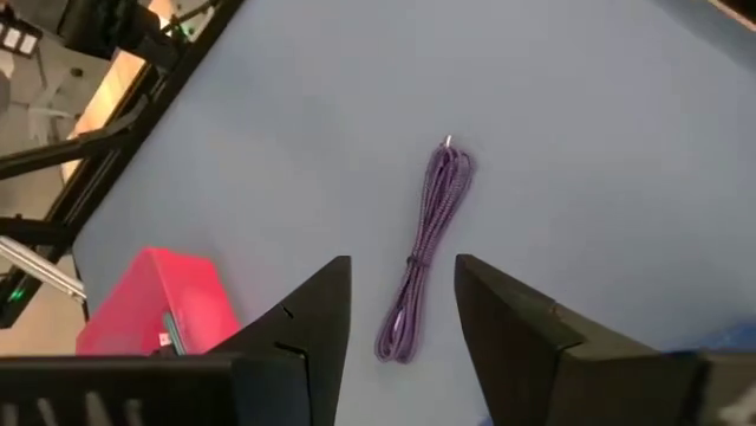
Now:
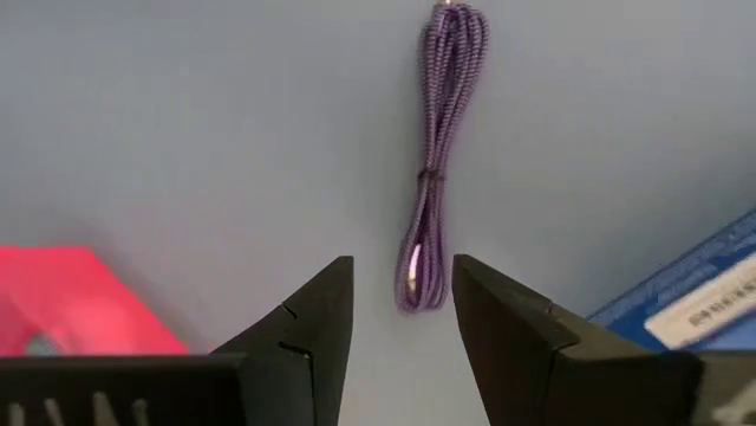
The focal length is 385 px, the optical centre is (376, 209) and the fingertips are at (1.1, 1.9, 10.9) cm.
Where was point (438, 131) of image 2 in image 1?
[426, 228]
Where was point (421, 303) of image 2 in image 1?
[392, 352]
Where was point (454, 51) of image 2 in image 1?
[445, 178]
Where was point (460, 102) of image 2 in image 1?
[445, 210]
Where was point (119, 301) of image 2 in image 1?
[219, 303]
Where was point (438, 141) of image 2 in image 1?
[426, 235]
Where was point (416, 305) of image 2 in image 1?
[389, 353]
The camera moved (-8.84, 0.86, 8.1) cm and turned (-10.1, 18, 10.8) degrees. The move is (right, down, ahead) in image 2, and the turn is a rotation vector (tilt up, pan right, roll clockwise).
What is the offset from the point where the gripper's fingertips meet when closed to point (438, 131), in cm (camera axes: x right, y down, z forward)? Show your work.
Same point in image 1: (426, 228)
Lens distortion: small
Without the rotation = (426, 228) rotated by (10.1, -18, -10.8) degrees = (300, 161)
Shift in x = 300 - 438 = -138 px
Pixels from centre = 300 - 376 = -76 px
Depth = (focal length * move right - pixels from centre * move ahead) / shift = (385 * (-8.84) - (-76) * 8.1) / (-138) = (-3403.4 - (-615.6)) / (-138) = -2787.8 / (-138) = 20.2 cm
Right of the camera = (x - centre x) * depth / focal length = (438 - 376) * 20.2 / 385 = 3.3 cm
Down from the camera = (y - centre y) * depth / focal length = (131 - 209) * 20.2 / 385 = -4.1 cm
Offset = (right, down, depth) - fingertips = (3.3, -4.1, 20.2) - (1.1, 1.9, 10.9) = (2.2, -6.0, 9.3) cm
Between the fingers? no
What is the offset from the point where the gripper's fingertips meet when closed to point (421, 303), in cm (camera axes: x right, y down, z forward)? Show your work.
Same point in image 1: (392, 352)
Lens distortion: small
Without the rotation = (392, 352) rotated by (10.1, -18, -10.8) degrees = (291, 287)
Shift in x = 291 - 421 = -130 px
Pixels from centre = 291 - 376 = -85 px
Depth = (focal length * move right - pixels from centre * move ahead) / shift = (385 * (-8.84) - (-85) * 8.1) / (-130) = (-3403.4 - (-688.5)) / (-130) = -2714.9 / (-130) = 20.9 cm
Right of the camera = (x - centre x) * depth / focal length = (421 - 376) * 20.9 / 385 = 2.4 cm
Down from the camera = (y - centre y) * depth / focal length = (303 - 209) * 20.9 / 385 = 5.1 cm
Offset = (right, down, depth) - fingertips = (2.4, 5.1, 20.9) - (1.1, 1.9, 10.9) = (1.3, 3.2, 10.0) cm
Between the fingers? no
